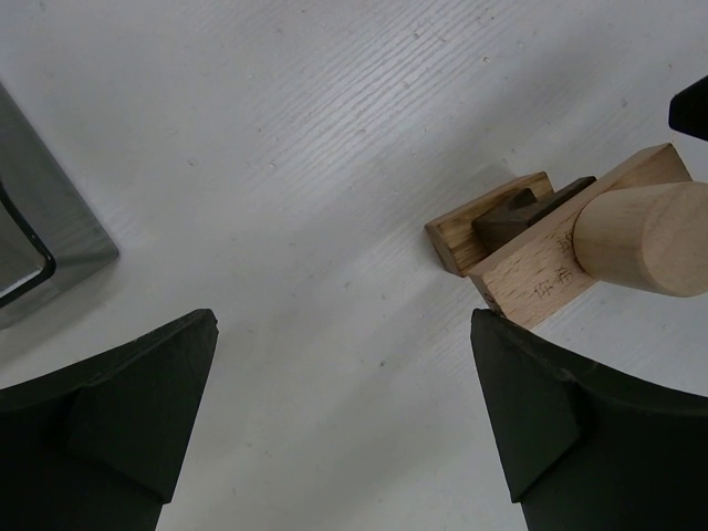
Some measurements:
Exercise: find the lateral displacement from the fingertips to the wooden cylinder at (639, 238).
About 3.1 in to the right.

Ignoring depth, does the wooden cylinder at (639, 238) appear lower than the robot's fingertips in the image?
No.

